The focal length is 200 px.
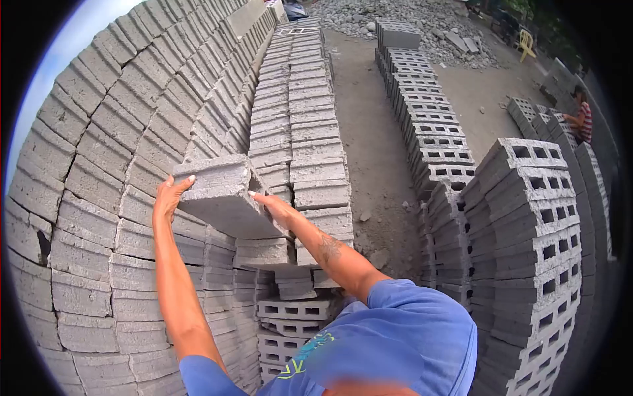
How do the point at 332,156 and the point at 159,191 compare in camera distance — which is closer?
the point at 159,191

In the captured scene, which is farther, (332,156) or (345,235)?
(332,156)

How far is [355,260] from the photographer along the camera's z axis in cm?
40.9

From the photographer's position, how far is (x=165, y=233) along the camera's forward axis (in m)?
0.320

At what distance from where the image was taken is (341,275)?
41.9cm

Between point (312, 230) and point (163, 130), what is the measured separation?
24.05 inches

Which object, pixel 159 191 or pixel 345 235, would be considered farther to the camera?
pixel 345 235

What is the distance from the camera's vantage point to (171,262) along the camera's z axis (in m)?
0.299

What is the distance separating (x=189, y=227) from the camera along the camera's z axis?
673 mm

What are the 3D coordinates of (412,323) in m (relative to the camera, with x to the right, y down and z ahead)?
(0.111, 0.131, 0.186)

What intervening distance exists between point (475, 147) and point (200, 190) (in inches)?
87.99

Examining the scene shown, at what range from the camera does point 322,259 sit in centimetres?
44.5

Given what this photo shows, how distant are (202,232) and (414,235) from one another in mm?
1268

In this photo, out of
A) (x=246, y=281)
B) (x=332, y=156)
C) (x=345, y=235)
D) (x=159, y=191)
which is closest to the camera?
(x=159, y=191)

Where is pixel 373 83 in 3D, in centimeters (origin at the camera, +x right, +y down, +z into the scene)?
(63.9, -137.4, 183.8)

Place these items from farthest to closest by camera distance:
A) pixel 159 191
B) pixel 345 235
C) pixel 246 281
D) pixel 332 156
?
pixel 246 281 → pixel 332 156 → pixel 345 235 → pixel 159 191

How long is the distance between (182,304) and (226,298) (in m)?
0.640

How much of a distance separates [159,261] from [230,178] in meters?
0.225

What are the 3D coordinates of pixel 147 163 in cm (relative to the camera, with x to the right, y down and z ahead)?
(-52.6, -14.3, 46.0)

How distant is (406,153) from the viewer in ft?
5.059

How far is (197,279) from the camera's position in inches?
27.12

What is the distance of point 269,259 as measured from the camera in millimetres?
716

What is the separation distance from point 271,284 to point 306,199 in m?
0.792
